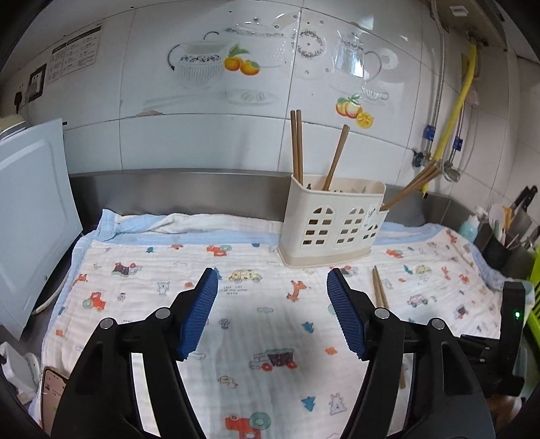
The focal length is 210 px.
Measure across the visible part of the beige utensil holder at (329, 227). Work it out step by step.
Physical size ~ 15.3 cm
Opposite edges: (330, 264), (336, 178)
Apparent size = sqrt((336 - 330)**2 + (264 - 178)**2) = 86 px
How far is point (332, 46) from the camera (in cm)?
29.3
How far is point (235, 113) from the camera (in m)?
0.344
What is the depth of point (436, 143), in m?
0.438
